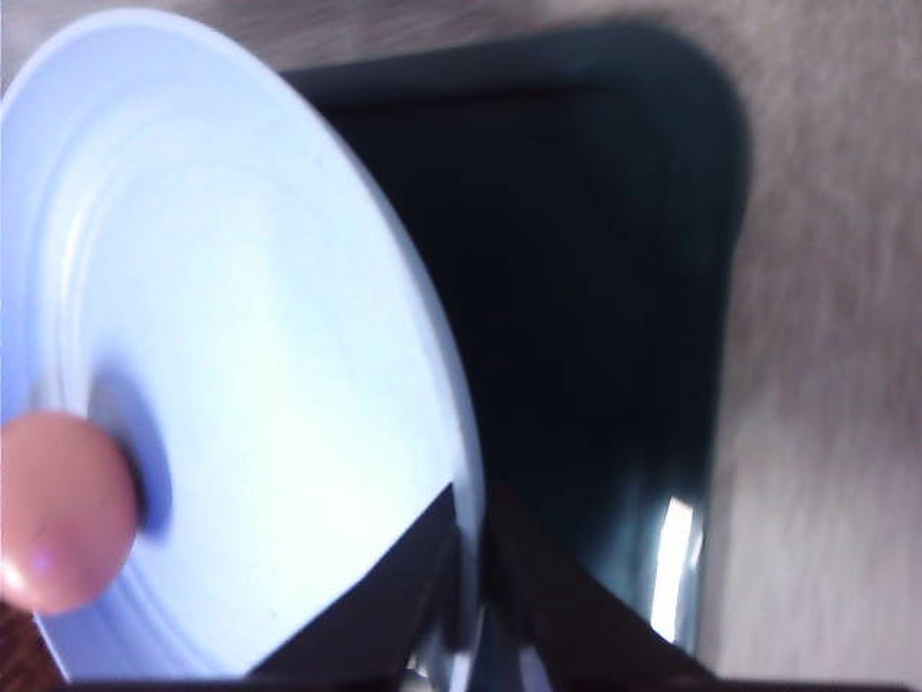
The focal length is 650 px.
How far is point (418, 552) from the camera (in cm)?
9.3
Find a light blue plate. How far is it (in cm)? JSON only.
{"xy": [260, 289], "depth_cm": 15.4}
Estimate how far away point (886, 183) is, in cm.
10.3
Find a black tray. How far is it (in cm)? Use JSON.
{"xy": [576, 289], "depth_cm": 12.9}
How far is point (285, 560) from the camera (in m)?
0.167
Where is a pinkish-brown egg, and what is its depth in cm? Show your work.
Position in the image: (58, 506)
Endpoints: (70, 415), (70, 610)
Size in pixels = 610 − 415 = 195 px
Actual size ≈ 5.6 cm
Depth = focal length × actual size / size in pixels = 650 × 5.6 / 195 = 18.7 cm
